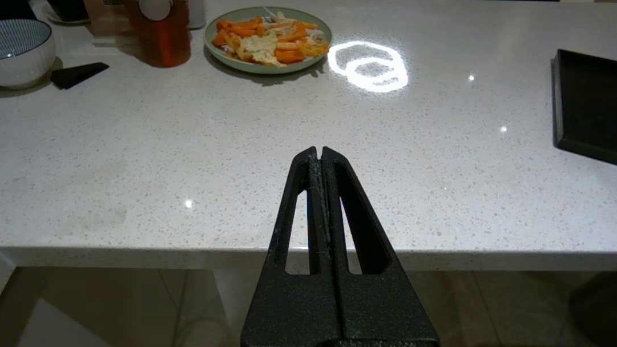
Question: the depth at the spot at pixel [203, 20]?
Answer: 627 mm

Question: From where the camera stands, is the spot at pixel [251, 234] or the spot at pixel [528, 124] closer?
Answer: the spot at pixel [251, 234]

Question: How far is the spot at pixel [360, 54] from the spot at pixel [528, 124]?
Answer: 261 mm

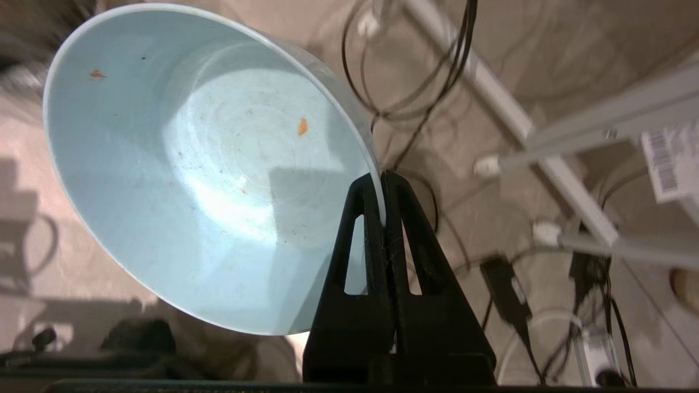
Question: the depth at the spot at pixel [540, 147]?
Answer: 475 mm

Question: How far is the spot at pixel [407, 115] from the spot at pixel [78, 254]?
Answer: 665 mm

